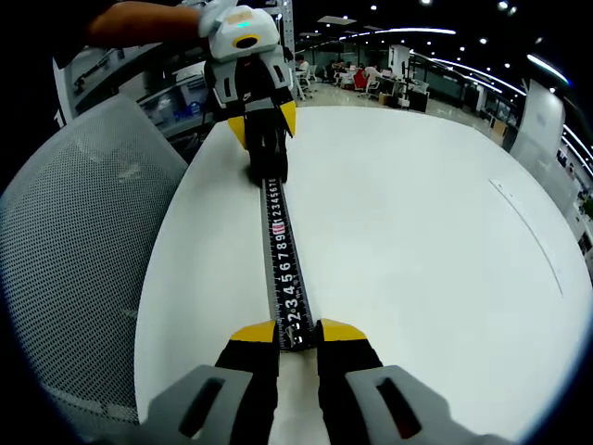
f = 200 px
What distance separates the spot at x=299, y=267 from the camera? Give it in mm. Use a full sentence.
From the lens, the spot at x=299, y=267 is about 149 mm away.
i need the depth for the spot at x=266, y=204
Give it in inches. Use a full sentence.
From the viewpoint of this photo, the spot at x=266, y=204 is 7.9 in away.
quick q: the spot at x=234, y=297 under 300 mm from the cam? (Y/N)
Y
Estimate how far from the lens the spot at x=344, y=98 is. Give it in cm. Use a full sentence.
The z-distance from the camera to the spot at x=344, y=98 is 350.2 cm.
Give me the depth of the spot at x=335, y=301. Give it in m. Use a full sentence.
From where the picture was taken, the spot at x=335, y=301 is about 0.137 m away.
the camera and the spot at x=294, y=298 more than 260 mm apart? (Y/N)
N
